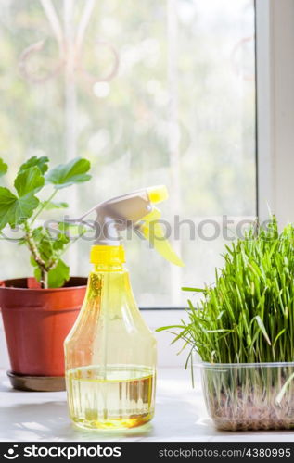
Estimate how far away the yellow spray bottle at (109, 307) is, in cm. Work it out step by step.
Opposite edges: (144, 190), (98, 429)
Actual size ≈ 23.1 cm
Apparent size = √((144 − 98)² + (429 − 190)²) = 243 px
Focal length ≈ 1600 px
Distance from the camera = focal length × actual size / apparent size = 1600 × 23.1 / 243 = 152.1 cm
